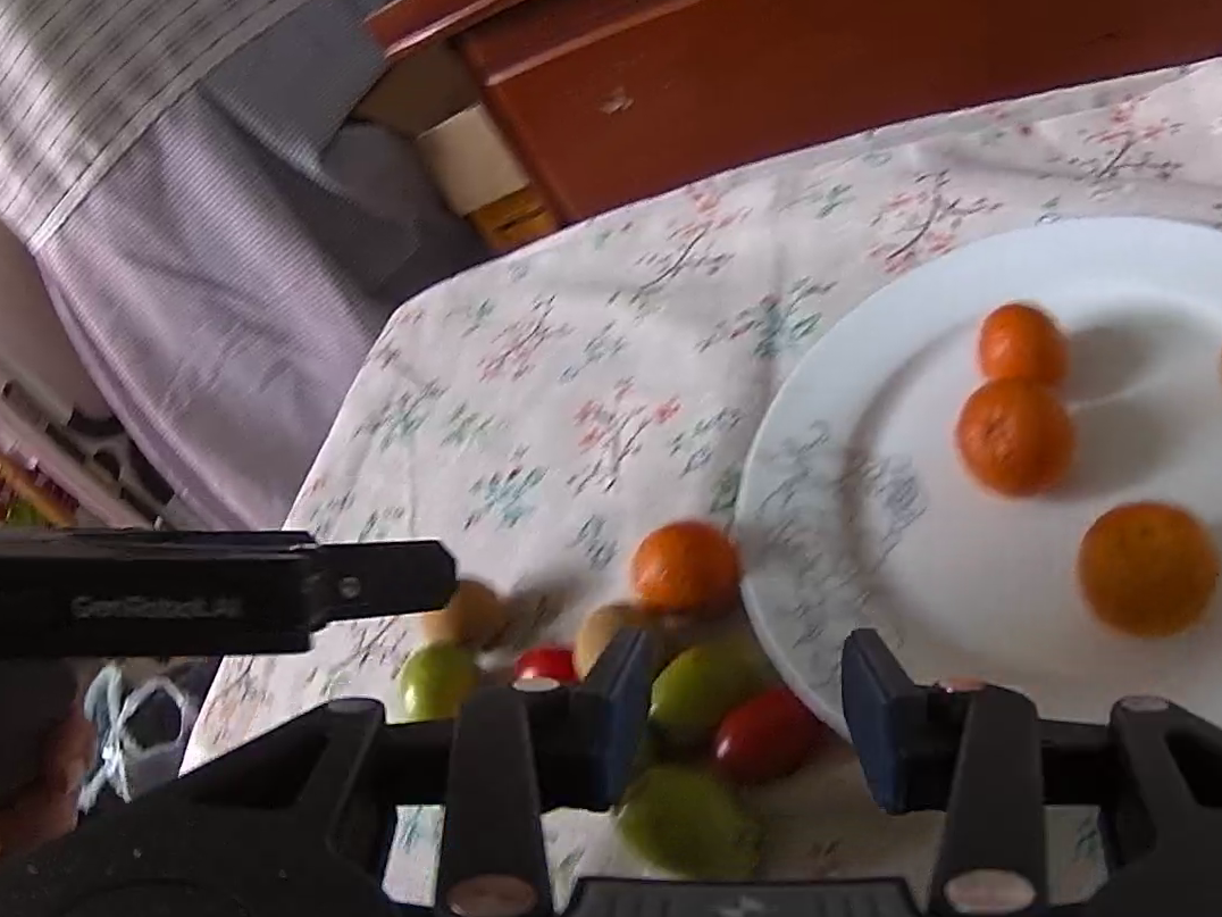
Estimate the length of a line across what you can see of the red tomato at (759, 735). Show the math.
True size ≈ 2.2 cm
Edges: (734, 710), (794, 770)
Size in the image = √((794 − 734)² + (770 − 710)²) = 85 px
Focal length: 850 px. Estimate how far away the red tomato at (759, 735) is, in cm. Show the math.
Distance = focal length × true size ÷ size in the image = 850 × 2.2 ÷ 85 = 22.0 cm
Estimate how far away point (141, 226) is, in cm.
50.7
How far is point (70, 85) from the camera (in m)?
0.42
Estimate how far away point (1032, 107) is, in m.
0.35
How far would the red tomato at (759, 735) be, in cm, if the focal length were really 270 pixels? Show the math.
Distance = focal length × true size ÷ size in the image = 270 × 2.2 ÷ 85 = 7.0 cm
